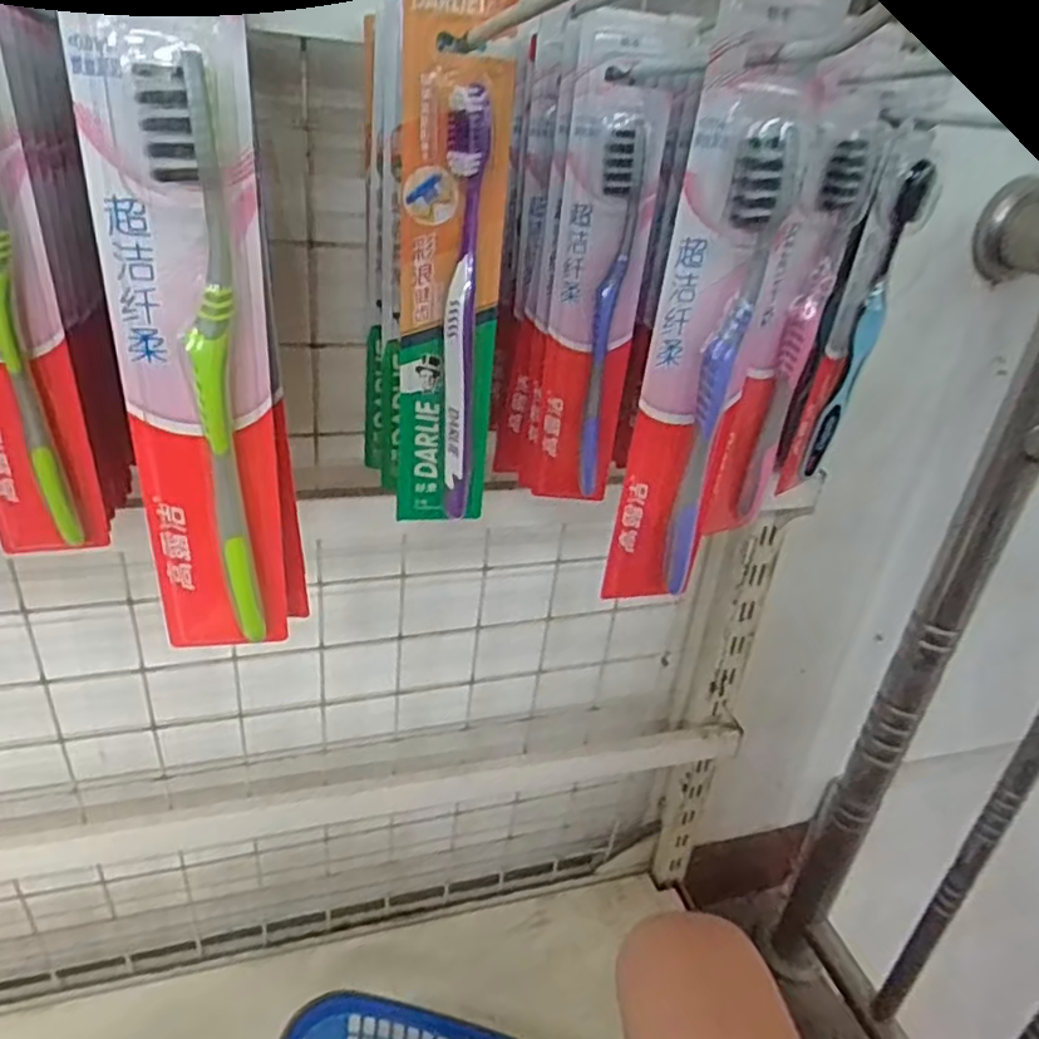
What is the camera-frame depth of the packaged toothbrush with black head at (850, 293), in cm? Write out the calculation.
Edge pixels: (927, 127), (783, 493)
Physical size across the line of sight ~ 21.5 cm
Apparent size = sqrt((927 - 783)**2 + (493 - 127)**2) = 393 px
Focal length ~ 770 px
Distance = focal length * physical size / apparent size = 770 * 21.5 / 393 = 42.1 cm
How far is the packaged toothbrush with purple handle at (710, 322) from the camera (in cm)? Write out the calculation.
Edge pixels: (768, 64), (655, 597)
Physical size across the line of sight ~ 20.0 cm
Apparent size = sqrt((768 - 655)**2 + (597 - 64)**2) = 545 px
Distance = focal length * physical size / apparent size = 770 * 20.0 / 545 = 28.3 cm
